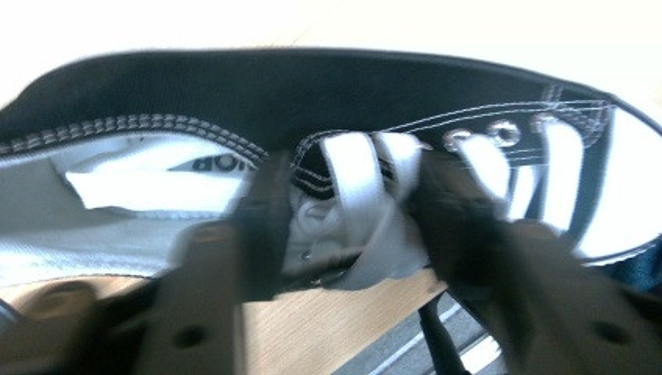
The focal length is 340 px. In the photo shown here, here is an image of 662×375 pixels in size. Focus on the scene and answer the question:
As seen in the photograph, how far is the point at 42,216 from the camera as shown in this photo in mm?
107

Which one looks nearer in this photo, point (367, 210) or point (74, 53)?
point (367, 210)

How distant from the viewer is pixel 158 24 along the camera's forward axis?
0.134m

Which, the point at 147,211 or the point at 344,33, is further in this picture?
the point at 344,33

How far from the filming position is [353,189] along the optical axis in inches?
4.01

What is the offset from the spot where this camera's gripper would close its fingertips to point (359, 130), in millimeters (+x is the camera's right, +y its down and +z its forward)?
(5, -15, 10)

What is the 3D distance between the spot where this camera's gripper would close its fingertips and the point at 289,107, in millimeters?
29

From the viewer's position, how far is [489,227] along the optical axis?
7.8 cm

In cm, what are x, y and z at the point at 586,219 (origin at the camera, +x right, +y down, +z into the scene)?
(9.6, 1.2, 12.6)

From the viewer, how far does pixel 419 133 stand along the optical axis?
0.119 metres

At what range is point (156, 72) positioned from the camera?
0.103 meters

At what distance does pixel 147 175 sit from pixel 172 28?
0.207 feet

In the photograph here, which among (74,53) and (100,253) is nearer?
(100,253)

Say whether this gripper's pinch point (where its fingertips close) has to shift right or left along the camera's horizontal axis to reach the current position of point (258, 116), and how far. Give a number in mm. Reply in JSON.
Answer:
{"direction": "left", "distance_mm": 29}

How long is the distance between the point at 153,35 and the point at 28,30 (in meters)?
0.046

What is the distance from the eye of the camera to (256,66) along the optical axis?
106 millimetres

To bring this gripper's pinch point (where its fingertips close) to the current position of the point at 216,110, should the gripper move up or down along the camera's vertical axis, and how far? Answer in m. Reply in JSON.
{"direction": "up", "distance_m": 0.020}

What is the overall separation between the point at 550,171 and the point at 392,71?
7.2cm

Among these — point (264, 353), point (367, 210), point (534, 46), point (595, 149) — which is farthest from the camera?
point (264, 353)

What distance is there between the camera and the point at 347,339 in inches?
7.12

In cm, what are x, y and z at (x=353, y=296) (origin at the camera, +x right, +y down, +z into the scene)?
(1.1, 5.5, 17.3)

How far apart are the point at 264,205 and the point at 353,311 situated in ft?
0.378

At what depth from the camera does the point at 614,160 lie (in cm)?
12.0

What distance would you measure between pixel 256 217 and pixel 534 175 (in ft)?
0.335

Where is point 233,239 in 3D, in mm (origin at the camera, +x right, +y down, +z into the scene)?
(-22, 12, 75)

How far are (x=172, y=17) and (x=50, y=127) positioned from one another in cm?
6.2

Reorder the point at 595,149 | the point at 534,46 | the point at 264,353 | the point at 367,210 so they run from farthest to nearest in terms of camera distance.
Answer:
the point at 264,353
the point at 534,46
the point at 595,149
the point at 367,210
